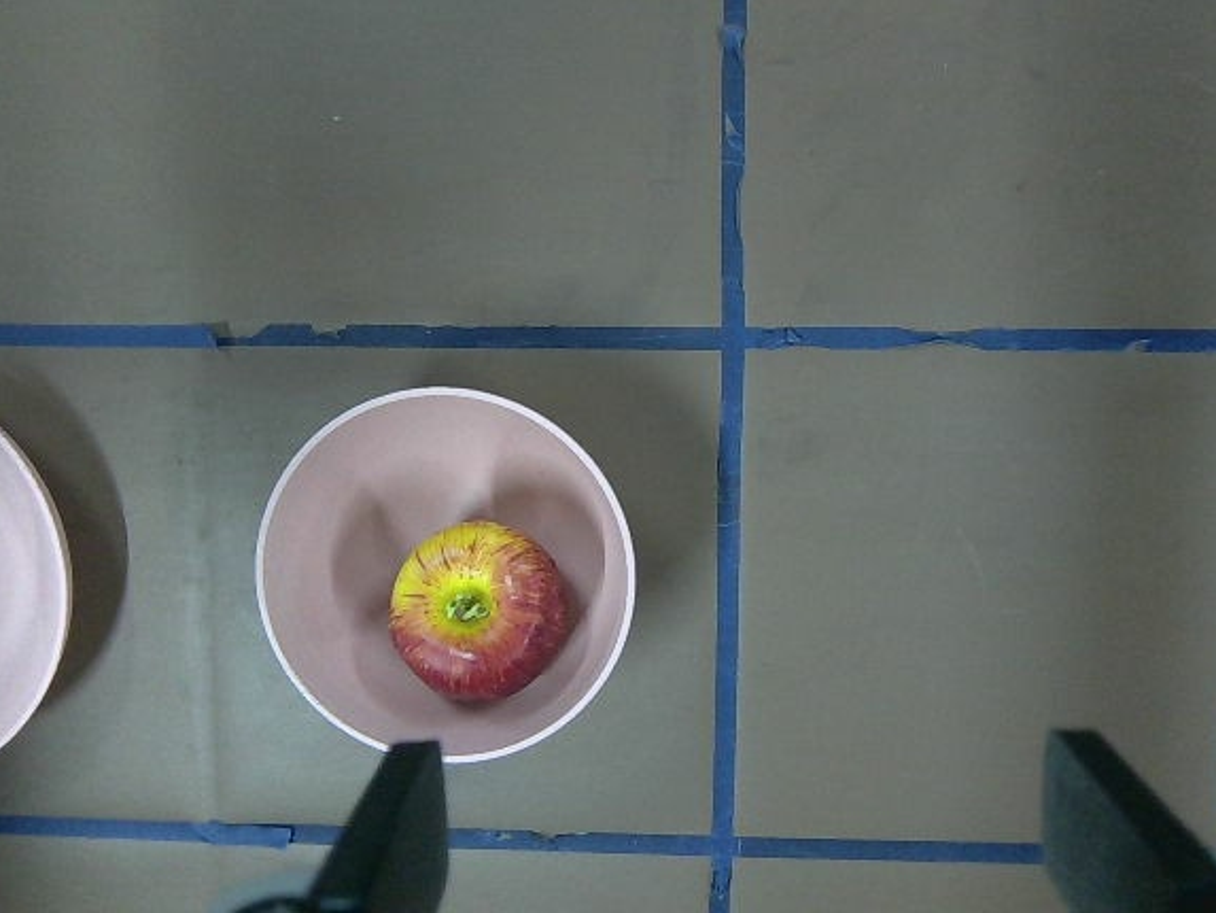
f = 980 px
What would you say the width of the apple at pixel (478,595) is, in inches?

2.8 in.

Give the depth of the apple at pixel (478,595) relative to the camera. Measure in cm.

38.9 cm.

